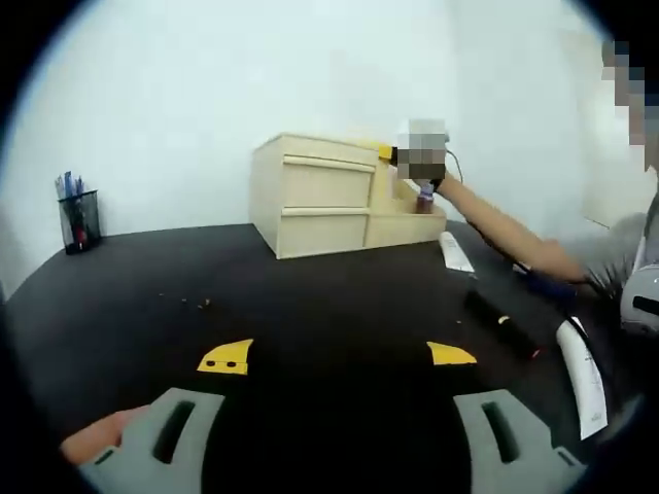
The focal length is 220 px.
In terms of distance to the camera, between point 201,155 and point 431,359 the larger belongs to point 201,155.
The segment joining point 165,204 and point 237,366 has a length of 39.7 cm.
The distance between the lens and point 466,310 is 16.8 cm.
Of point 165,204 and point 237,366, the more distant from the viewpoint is point 165,204.
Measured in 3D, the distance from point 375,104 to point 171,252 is 55.0 cm.
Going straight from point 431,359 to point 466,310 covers 10.6 cm.
